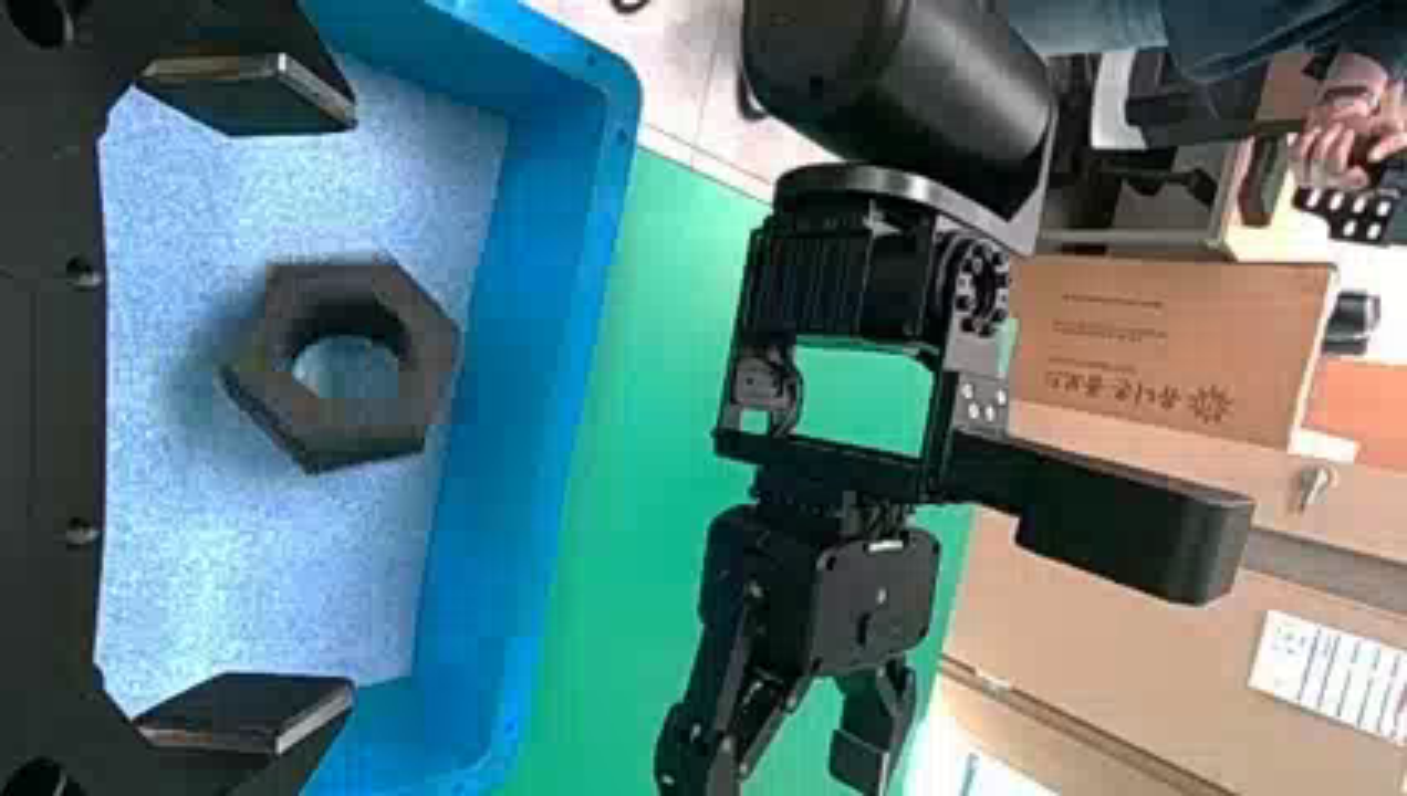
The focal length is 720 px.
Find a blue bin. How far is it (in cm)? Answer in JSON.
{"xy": [489, 58], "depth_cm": 32.8}
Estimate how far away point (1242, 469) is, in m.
1.86
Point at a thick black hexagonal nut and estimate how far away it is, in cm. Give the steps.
Pixel: (340, 300)
Endpoints: (298, 459), (396, 263)
Span in the image = sqrt((396 - 298)^2 + (459 - 263)^2) = 219 px
Real span: about 9.8 cm
Depth = focal length * real span / span in the image = 720 * 9.8 / 219 = 32.2 cm
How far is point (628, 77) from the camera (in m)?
0.35
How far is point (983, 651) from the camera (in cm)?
226.5
